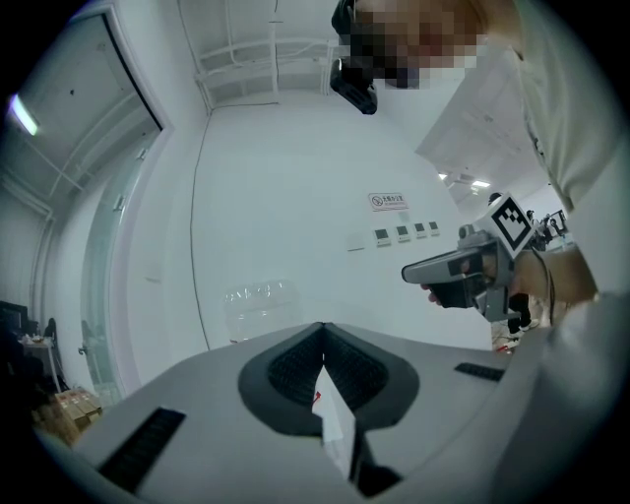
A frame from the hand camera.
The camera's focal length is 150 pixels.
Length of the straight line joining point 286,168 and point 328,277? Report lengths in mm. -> 624 mm
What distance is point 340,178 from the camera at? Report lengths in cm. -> 78.2 cm
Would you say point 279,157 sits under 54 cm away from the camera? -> no
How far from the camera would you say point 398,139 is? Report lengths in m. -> 0.971 m
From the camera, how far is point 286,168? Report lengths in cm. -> 75.6 cm
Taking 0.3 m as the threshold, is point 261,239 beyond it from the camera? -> yes
